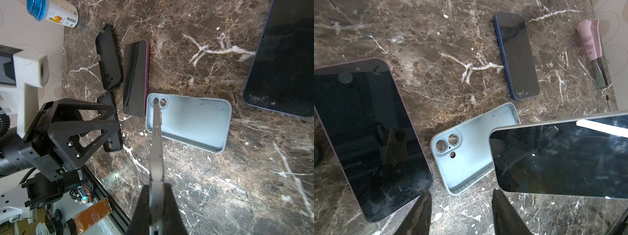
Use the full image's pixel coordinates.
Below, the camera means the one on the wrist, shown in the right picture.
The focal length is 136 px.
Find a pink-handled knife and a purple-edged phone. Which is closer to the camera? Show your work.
Pink-handled knife: at (591, 46), depth: about 35.7 cm
Purple-edged phone: at (364, 134), depth: about 13.4 cm
Comparison: 13.4 < 35.7
Closer: purple-edged phone
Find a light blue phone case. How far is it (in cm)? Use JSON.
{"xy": [471, 155], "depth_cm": 18.9}
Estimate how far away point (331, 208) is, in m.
0.123
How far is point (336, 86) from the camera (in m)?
0.127
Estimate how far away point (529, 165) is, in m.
0.135
